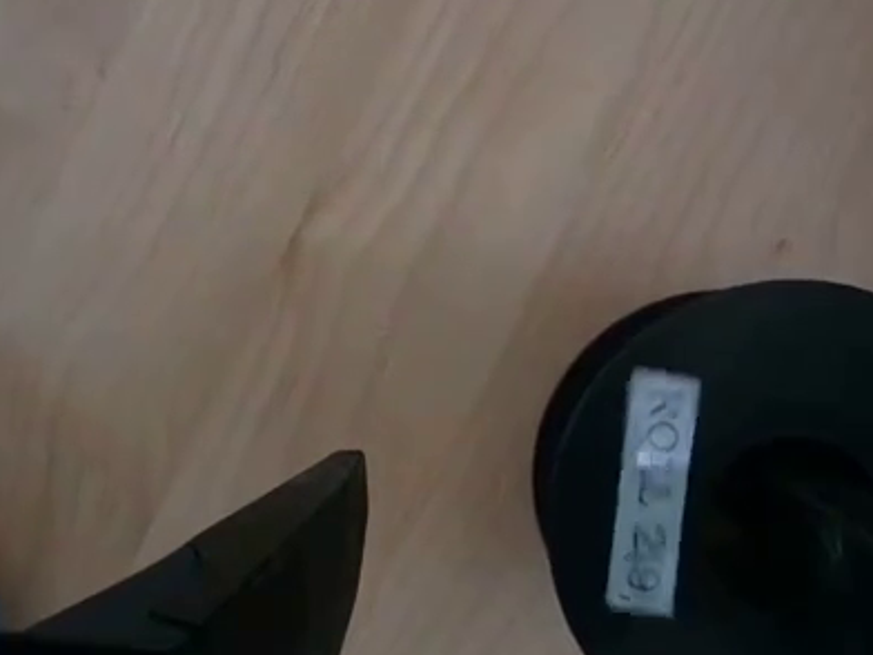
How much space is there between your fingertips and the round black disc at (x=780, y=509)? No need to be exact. 3 cm
